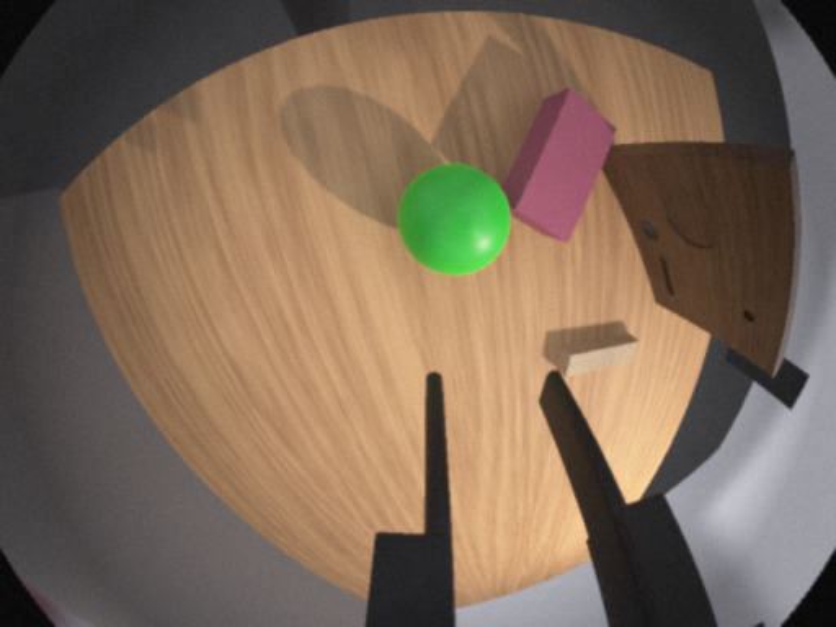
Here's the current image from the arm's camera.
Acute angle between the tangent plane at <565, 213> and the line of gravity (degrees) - 90 deg
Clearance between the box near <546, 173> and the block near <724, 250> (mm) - 15mm
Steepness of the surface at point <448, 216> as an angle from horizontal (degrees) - 21 deg
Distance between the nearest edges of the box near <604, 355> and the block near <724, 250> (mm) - 51mm
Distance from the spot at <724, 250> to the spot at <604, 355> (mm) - 155mm
